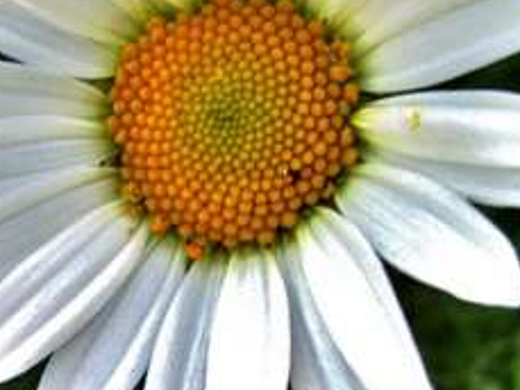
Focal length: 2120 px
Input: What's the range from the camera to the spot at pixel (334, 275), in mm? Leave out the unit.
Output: 125
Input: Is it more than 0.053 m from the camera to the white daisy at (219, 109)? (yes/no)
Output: Yes.
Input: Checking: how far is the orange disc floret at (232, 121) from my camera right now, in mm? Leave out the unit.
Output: 128
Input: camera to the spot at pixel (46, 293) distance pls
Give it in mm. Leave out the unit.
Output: 123
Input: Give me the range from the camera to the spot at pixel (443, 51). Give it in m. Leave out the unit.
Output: 0.119
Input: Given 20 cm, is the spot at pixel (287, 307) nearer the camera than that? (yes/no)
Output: Yes.
